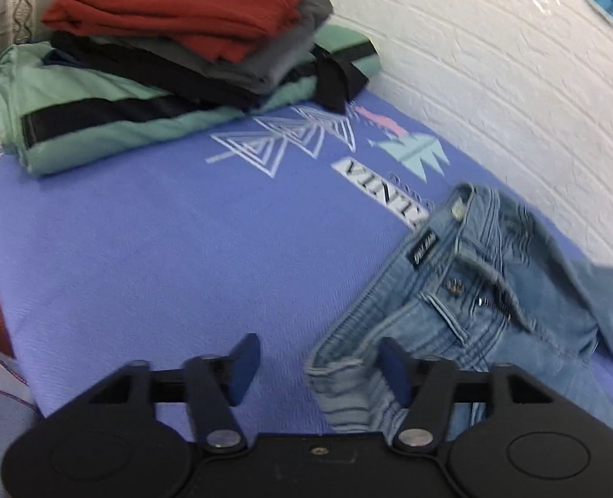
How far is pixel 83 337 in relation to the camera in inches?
5.69

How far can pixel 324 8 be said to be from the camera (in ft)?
1.04

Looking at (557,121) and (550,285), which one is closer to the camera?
(550,285)

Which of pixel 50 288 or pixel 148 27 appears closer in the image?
pixel 50 288

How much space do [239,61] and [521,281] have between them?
31.8cm

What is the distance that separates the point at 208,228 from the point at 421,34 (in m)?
0.52

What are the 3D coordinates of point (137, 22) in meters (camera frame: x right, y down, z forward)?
(-0.148, -0.198, 0.204)

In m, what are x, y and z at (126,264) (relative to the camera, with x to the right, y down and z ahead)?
(-0.114, 0.009, 0.183)

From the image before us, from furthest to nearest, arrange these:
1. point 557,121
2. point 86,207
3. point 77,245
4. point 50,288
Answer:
1. point 557,121
2. point 86,207
3. point 77,245
4. point 50,288

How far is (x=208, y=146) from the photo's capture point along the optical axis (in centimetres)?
28.7

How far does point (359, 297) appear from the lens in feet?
0.67

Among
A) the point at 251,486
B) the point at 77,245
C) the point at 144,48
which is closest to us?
the point at 251,486

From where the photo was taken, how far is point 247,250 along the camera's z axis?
0.712ft

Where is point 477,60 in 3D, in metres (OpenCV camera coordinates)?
(0.284, -0.326, 0.429)

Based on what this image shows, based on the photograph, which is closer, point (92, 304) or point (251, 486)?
point (251, 486)

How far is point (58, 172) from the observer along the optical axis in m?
0.22

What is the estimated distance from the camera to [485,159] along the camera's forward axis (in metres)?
0.50

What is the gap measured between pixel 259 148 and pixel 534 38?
47.6 centimetres

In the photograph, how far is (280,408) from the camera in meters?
0.15

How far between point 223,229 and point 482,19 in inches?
21.03

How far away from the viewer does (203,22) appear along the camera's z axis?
0.21 meters

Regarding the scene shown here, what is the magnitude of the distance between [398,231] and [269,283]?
0.421ft

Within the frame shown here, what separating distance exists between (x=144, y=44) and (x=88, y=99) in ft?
0.25
